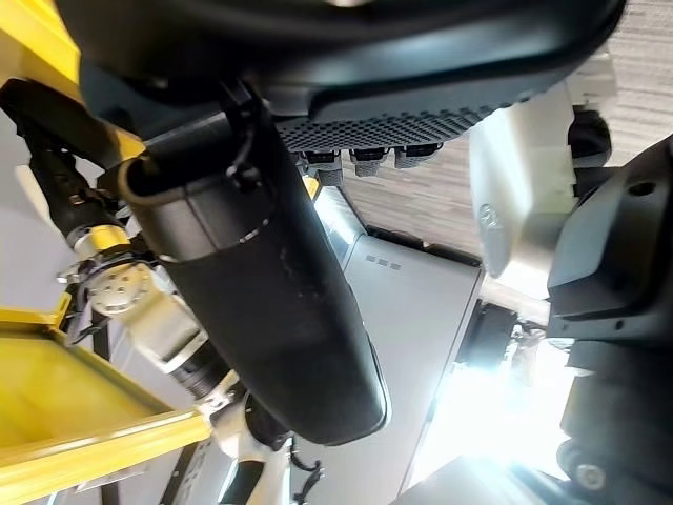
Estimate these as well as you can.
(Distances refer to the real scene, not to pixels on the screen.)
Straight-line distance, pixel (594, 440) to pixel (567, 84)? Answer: About 21.6 cm
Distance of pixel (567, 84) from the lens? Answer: About 21.6 cm
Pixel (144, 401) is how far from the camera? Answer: About 52.6 cm
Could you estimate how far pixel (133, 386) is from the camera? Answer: About 54.2 cm
